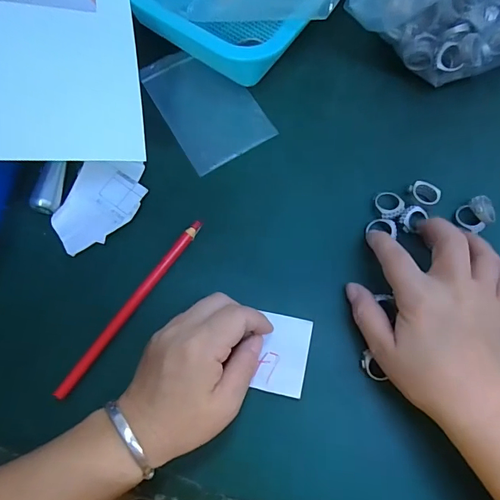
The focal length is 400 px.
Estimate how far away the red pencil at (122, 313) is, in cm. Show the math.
Opposite edges: (198, 221), (56, 399)
Actual size across the view ≈ 17.6 cm
Size in the image = √((198 - 56)² + (399 - 221)²) = 228 px
Depth = focal length × actual size / size in the image = 400 × 17.6 / 228 = 30.9 cm
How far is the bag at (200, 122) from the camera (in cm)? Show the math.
Opposite edges: (176, 52), (239, 155)
Actual size across the view ≈ 10.8 cm
Size in the image = √((239 - 176)² + (155 - 52)²) = 121 px
Depth = focal length × actual size / size in the image = 400 × 10.8 / 121 = 35.7 cm
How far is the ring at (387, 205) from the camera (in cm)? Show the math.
Opposite edges: (374, 205), (405, 205)
Actual size across the view ≈ 2.5 cm
Size in the image = 405 - 374 = 31 px
Depth = focal length × actual size / size in the image = 400 × 2.5 / 31 = 32.3 cm
